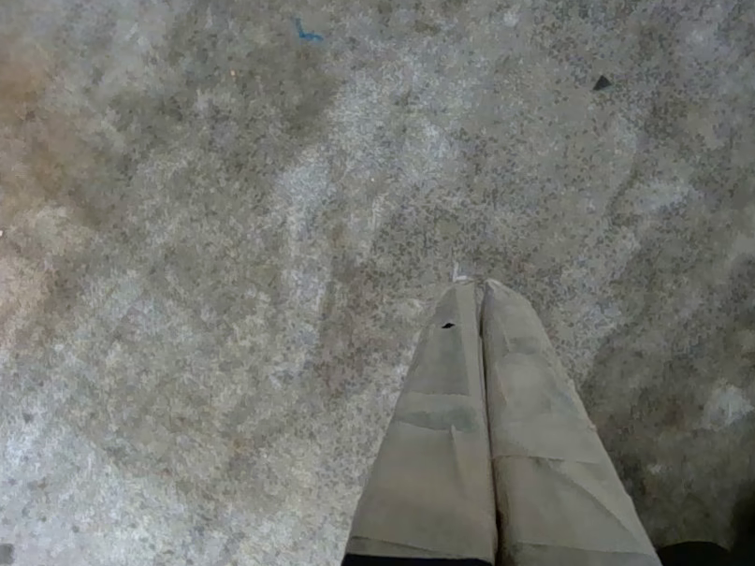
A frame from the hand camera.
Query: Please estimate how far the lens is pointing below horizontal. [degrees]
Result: 83
